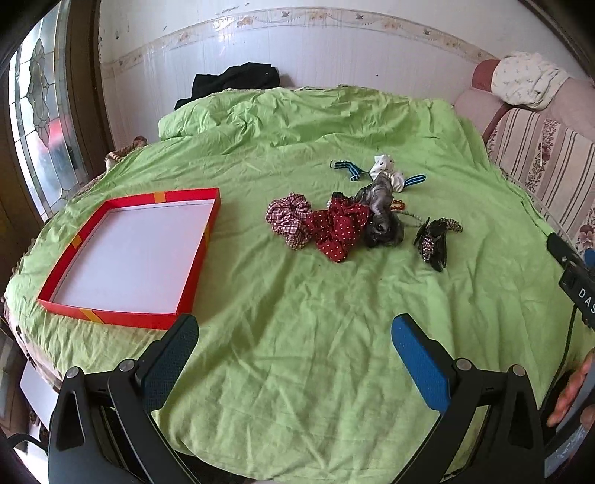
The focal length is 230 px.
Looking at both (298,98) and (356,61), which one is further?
(356,61)

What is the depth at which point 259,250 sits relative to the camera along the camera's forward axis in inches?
11.63

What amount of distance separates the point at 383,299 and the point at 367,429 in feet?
0.456

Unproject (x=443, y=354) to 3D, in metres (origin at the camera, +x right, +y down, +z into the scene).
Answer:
(0.056, 0.040, 0.067)

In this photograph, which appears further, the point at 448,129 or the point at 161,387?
the point at 448,129

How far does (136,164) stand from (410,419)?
821 mm

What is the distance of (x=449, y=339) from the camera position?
7.01 inches

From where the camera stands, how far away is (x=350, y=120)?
0.574 m

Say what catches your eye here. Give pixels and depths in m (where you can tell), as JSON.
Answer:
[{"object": "grey scrunchie", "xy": [381, 216], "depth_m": 0.268}, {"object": "white scrunchie", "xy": [387, 171]}, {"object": "checked scrunchie", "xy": [289, 220], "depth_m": 0.296}, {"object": "red box", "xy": [74, 242]}, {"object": "red dotted scrunchie", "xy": [338, 231], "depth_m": 0.283}, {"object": "green bedspread", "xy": [298, 354], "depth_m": 0.188}]

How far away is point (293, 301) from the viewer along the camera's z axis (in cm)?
23.5

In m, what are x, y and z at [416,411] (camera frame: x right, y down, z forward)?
(0.103, 0.139, 0.138)

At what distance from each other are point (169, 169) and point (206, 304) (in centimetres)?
45.8

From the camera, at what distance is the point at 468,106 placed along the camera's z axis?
23.65 inches

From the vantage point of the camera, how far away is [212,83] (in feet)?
2.119

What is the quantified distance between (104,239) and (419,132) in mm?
832

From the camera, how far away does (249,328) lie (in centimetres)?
20.3

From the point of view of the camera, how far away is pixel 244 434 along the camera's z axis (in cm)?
13.5

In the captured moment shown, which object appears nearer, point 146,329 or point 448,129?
point 146,329
